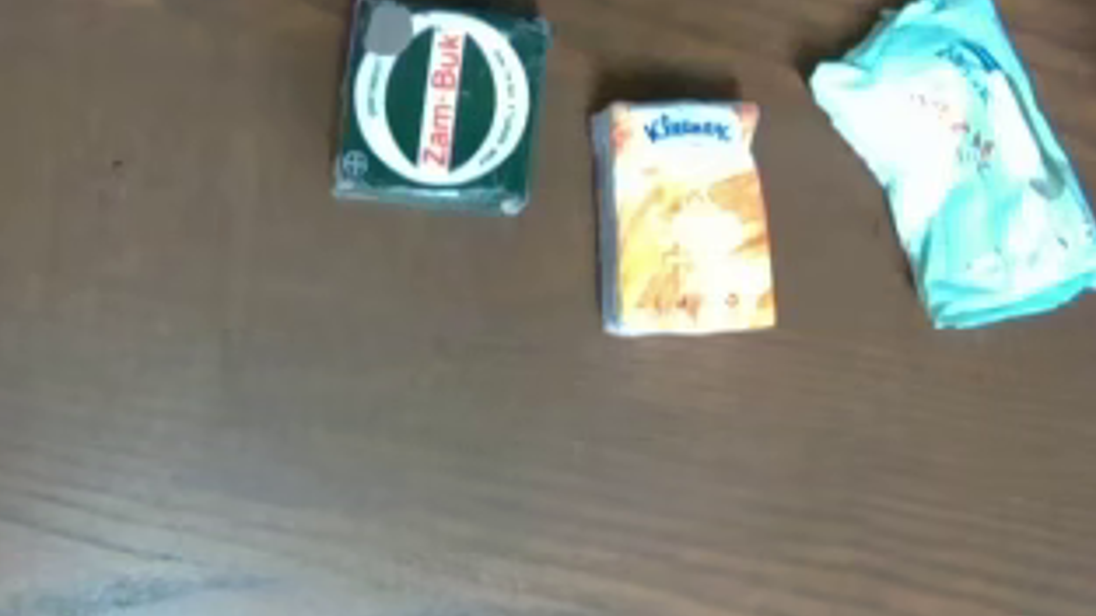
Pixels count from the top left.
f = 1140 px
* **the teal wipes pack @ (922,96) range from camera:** 37 centimetres
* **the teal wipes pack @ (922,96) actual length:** 11 centimetres
